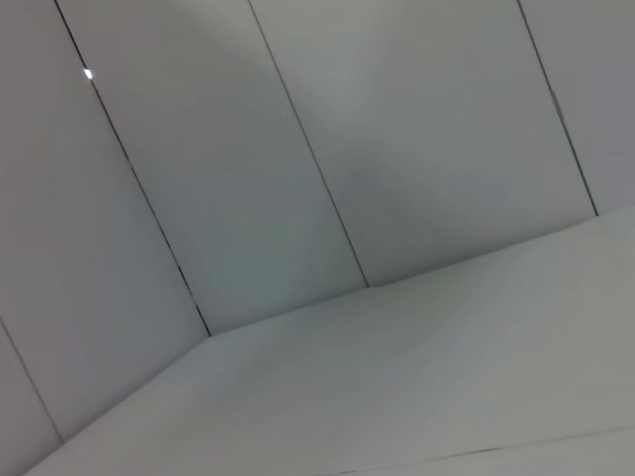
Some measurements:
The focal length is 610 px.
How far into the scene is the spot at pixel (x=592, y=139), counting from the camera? 904mm
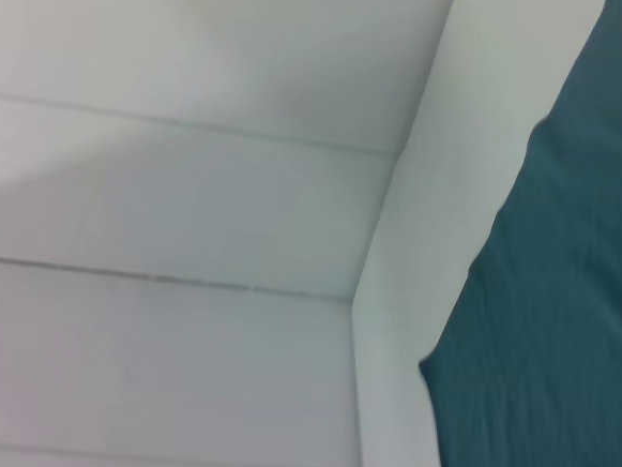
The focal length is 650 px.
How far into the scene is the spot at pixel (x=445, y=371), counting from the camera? 779mm
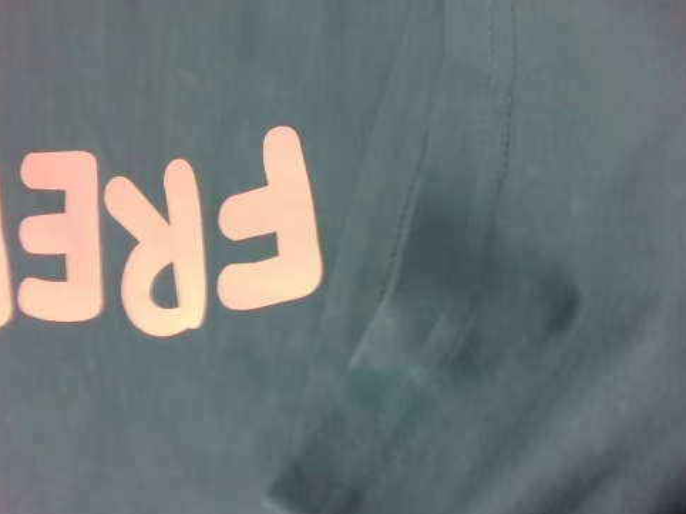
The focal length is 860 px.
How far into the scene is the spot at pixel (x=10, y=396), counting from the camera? 278mm
